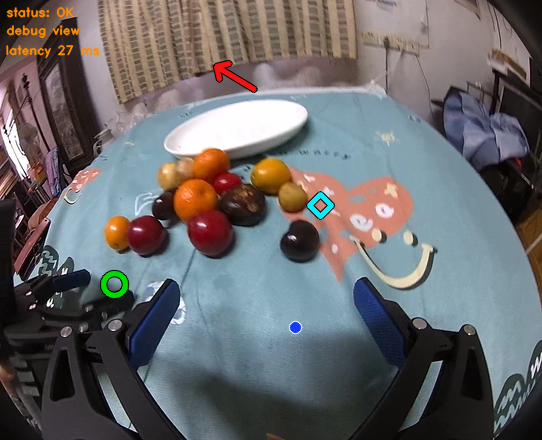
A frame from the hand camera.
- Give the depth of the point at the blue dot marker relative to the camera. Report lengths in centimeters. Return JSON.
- {"answer_cm": 12.4}
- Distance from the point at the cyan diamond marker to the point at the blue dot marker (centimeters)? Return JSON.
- {"answer_cm": 10.9}
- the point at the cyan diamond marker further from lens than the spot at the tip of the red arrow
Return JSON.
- {"answer": false}
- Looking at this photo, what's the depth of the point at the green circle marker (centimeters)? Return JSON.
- {"answer_cm": 16.2}
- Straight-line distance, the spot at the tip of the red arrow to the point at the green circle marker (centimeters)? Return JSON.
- {"answer_cm": 100.1}
